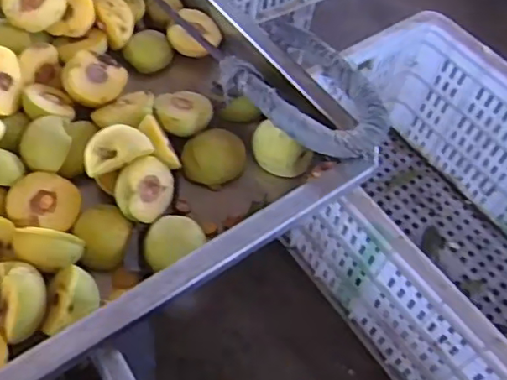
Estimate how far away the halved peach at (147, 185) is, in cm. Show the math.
Edges: (147, 155), (147, 224)
True size ≈ 6.1 cm
Size in pixels = 224 - 155 = 69 px
Focal length ≈ 590 px
Distance = focal length * true size / size in pixels = 590 * 6.1 / 69 = 52.2 cm
